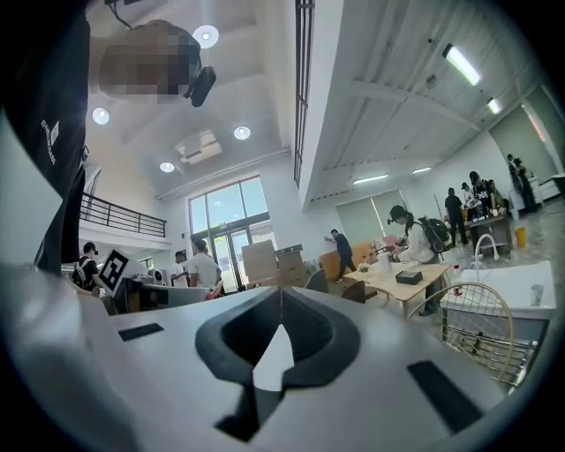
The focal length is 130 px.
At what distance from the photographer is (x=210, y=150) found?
4.17 metres

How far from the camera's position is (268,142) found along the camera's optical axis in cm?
463.1

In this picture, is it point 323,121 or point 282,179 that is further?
point 282,179

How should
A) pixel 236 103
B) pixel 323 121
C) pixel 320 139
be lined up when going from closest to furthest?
pixel 323 121, pixel 320 139, pixel 236 103

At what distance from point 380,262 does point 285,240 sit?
321.1 centimetres

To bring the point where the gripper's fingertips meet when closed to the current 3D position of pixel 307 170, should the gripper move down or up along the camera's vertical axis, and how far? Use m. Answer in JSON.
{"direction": "up", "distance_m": 1.088}

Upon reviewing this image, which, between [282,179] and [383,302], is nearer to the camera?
[383,302]

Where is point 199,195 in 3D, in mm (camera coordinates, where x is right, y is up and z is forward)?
(-3748, 1219, 5329)

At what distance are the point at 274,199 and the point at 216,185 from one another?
2.61 m

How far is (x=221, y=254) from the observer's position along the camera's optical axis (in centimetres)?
483.0

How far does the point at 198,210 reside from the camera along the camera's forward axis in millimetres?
5237

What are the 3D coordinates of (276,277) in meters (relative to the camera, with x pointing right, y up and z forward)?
(-0.163, -1.239, 2.882)

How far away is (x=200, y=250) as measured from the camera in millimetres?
1753

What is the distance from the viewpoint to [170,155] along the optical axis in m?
3.65

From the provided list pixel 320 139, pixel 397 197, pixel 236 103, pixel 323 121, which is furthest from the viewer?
pixel 397 197

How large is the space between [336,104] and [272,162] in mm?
4338

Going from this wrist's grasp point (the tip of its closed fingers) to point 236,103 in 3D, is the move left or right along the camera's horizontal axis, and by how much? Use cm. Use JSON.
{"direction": "left", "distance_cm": 133.8}

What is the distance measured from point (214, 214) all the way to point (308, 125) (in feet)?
15.83

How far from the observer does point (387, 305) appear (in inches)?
64.45

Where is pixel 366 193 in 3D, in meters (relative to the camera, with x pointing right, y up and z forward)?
(3.232, 1.135, 4.669)

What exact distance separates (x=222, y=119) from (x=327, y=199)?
4366 millimetres

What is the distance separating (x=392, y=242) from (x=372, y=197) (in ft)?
6.21

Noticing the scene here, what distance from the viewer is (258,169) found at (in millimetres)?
5091

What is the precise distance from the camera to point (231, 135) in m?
3.87

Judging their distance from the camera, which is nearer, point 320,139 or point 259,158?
point 320,139

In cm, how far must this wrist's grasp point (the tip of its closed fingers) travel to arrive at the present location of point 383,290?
154.9

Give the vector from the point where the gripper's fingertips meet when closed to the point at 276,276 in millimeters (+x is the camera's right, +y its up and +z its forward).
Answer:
(-156, -1173, 2796)
